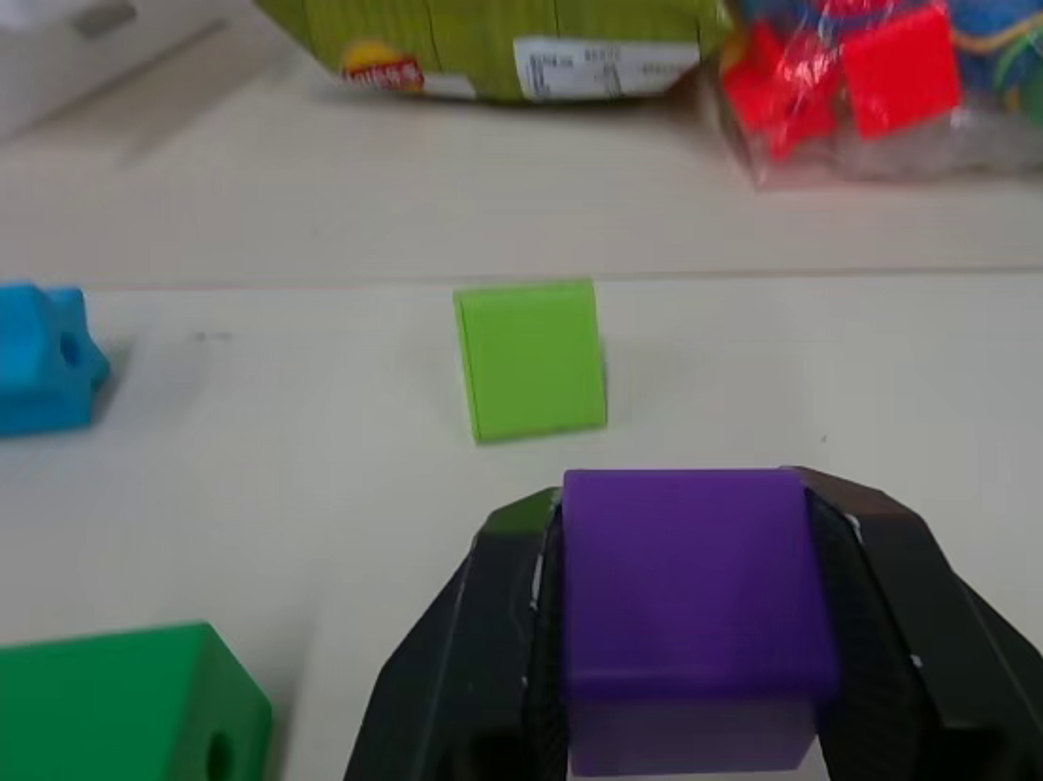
Comparing the blue block seen at (40,357) with the dark green block seen at (117,757), the nearer to the camera is the dark green block.
Measured across, the light green block seen at (532,353) comes to 1.2 inches.
